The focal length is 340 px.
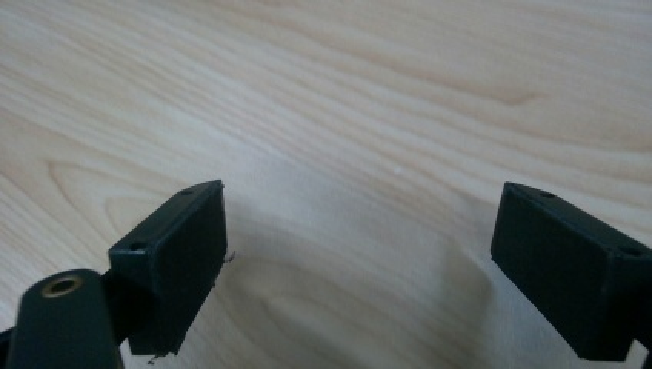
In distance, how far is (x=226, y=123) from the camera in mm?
135

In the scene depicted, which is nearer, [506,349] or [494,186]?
[506,349]

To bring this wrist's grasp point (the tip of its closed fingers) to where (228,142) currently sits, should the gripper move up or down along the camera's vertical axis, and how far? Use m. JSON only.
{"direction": "up", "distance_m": 0.023}

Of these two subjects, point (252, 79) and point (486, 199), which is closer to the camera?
point (486, 199)

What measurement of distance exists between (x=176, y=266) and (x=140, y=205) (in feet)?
0.20

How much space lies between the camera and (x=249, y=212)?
0.379 feet

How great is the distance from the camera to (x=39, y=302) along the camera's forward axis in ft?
0.18

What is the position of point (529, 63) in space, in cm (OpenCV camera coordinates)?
(9.5, -5.6, 15.5)

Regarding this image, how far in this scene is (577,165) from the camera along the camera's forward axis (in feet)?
0.41

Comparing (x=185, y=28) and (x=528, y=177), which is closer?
(x=528, y=177)

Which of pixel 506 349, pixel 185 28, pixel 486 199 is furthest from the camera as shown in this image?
pixel 185 28

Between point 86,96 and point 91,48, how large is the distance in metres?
0.03

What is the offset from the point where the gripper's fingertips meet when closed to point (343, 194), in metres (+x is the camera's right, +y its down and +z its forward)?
(-0.002, -0.003, 0.007)

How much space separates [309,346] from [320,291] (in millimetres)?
16

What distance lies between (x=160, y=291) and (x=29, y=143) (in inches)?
4.46

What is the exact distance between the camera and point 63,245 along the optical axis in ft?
0.36

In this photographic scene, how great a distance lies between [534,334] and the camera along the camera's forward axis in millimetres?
96

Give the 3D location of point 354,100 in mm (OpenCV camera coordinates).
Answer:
(12, -35, 142)

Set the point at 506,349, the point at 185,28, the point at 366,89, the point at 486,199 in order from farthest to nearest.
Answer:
the point at 185,28, the point at 366,89, the point at 486,199, the point at 506,349

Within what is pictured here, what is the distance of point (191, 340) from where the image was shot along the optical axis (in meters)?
0.10

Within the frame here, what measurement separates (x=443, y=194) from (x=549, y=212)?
4.7cm

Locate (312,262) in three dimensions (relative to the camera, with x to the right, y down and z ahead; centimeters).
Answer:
(-0.4, 2.5, 10.7)

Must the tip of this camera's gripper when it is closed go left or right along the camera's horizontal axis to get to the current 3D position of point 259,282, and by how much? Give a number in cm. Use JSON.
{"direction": "left", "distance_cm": 2.9}

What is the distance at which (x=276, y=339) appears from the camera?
0.10m

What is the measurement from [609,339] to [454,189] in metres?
0.06

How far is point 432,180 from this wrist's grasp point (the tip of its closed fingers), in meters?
0.03

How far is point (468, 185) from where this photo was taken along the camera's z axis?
0.398 feet
